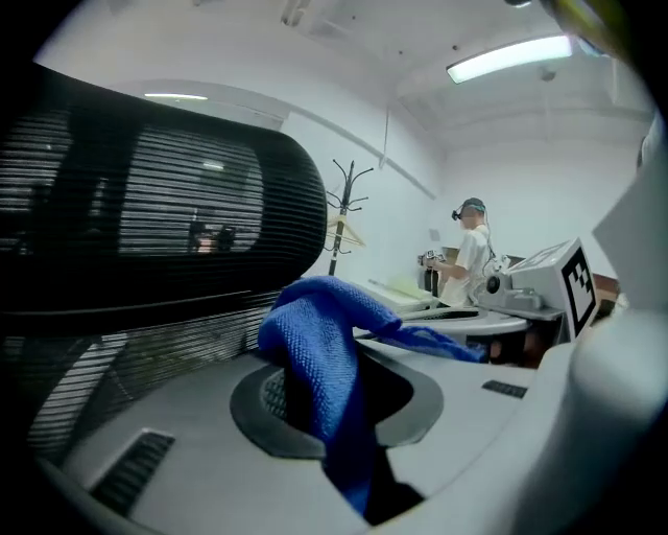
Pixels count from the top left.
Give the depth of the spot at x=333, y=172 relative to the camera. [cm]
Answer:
127.5 cm
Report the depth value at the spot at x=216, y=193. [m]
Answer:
0.085 m
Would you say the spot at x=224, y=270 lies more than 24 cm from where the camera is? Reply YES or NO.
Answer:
NO
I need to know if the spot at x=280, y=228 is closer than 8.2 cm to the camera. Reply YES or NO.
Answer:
NO
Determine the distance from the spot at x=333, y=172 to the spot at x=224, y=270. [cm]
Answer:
143.7 cm
